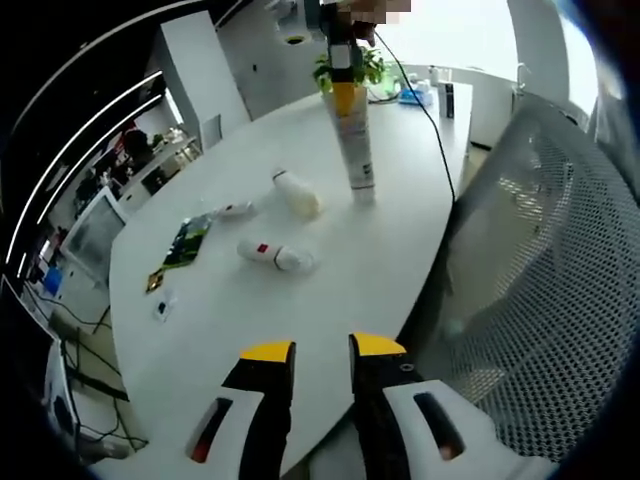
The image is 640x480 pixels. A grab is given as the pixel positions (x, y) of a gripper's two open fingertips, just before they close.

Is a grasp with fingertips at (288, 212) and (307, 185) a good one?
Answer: Yes

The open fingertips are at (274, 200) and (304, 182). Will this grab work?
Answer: Yes

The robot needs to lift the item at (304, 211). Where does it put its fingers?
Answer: [[275, 204], [311, 184]]

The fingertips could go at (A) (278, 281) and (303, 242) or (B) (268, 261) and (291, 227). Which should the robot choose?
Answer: A

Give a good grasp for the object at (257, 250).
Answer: [[267, 279], [276, 242]]

